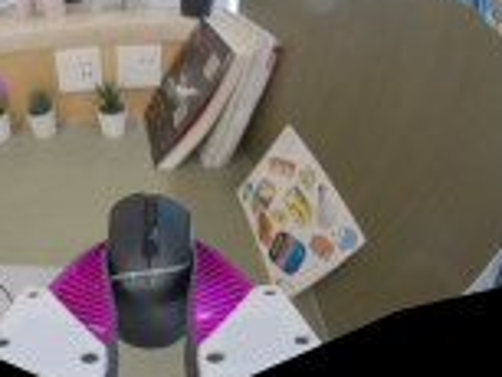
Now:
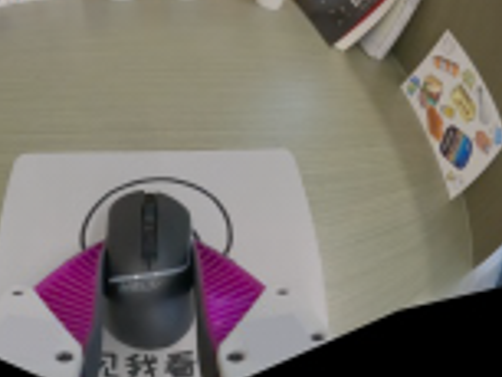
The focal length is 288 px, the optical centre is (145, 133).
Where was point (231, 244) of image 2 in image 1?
hidden
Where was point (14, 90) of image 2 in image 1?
out of view
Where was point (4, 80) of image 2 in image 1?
out of view
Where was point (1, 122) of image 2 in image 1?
out of view
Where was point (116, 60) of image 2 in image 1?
out of view
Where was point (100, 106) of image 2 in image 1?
out of view
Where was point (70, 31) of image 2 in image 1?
out of view
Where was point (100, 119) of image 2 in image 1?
out of view
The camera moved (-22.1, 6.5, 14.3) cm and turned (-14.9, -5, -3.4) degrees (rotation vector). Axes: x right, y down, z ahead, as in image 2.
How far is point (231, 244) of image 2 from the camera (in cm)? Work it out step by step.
Match in image 1: hidden, so can't triangulate
Estimated depth ≈ 19.6 cm
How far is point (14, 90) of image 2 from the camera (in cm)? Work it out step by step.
Match in image 1: out of view, so can't triangulate
Estimated depth ≈ 30.2 cm
